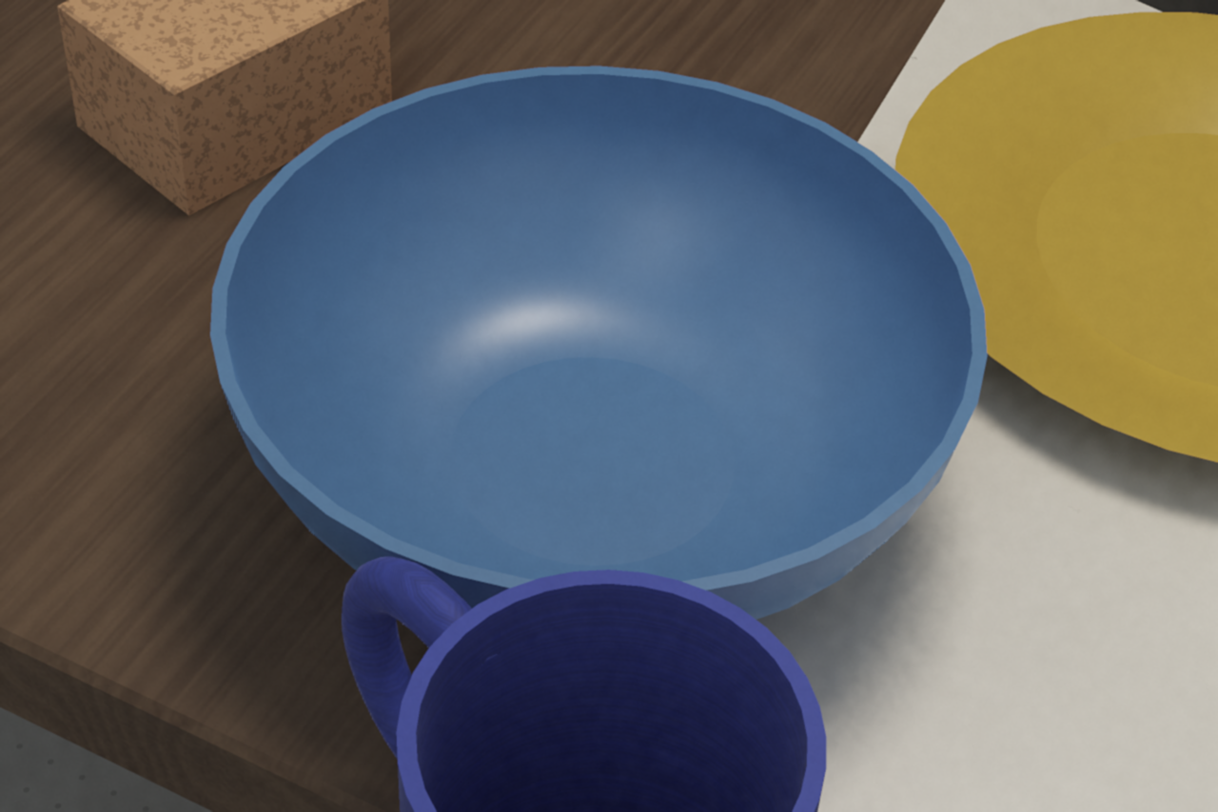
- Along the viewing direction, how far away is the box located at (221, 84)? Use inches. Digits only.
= 20.4
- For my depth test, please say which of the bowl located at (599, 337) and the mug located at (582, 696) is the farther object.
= bowl
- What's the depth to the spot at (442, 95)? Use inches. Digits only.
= 19.3
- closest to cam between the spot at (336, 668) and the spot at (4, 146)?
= spot at (336, 668)
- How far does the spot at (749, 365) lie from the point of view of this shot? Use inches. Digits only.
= 19.6
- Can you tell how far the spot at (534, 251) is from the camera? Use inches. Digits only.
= 20.0
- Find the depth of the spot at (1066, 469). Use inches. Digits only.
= 19.2
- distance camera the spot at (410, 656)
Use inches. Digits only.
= 17.4
